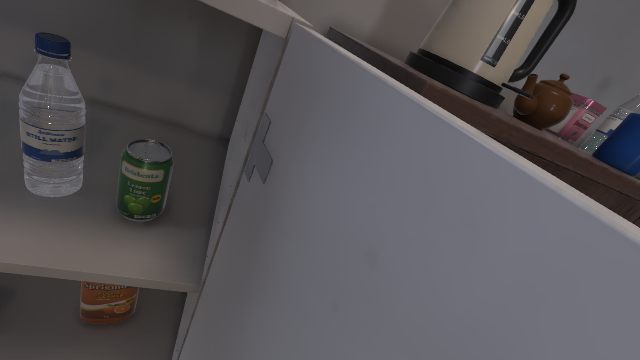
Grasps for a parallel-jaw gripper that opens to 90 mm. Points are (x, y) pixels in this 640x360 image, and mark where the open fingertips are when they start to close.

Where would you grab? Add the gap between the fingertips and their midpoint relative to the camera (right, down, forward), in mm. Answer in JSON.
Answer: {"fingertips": [[110, 162], [180, 172]], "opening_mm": 87, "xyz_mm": [-250, -17, 421]}

